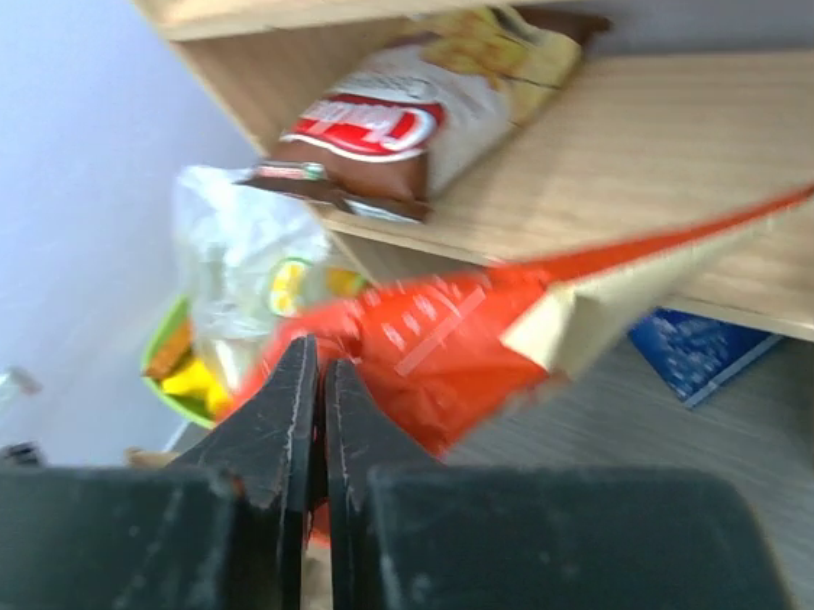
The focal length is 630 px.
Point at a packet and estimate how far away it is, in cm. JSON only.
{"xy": [456, 83], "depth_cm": 43.9}
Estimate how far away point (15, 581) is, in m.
0.030
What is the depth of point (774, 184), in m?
0.360
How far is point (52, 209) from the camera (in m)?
0.726
